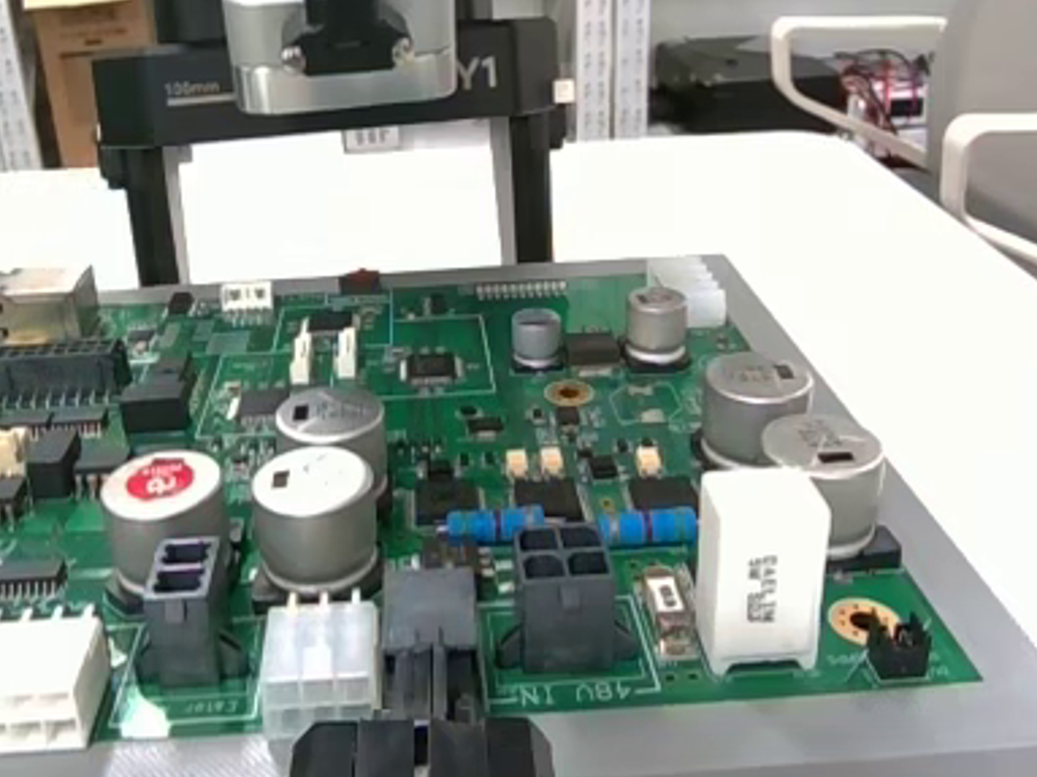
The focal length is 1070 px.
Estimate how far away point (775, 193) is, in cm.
75.6
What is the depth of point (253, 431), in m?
0.20
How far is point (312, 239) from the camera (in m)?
0.69
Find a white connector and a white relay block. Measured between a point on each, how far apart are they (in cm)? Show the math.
White connector: at (315, 661), depth ≈ 13.4 cm
White relay block: at (756, 569), depth ≈ 13.5 cm
Gap across the image ≈ 5.7 cm
Depth gap = 13.5 - 13.4 = 0.1 cm
Distance = sqrt(gap across the image^2 + depth gap^2) = sqrt(5.7^2 + 0.1^2) = 5.7 cm
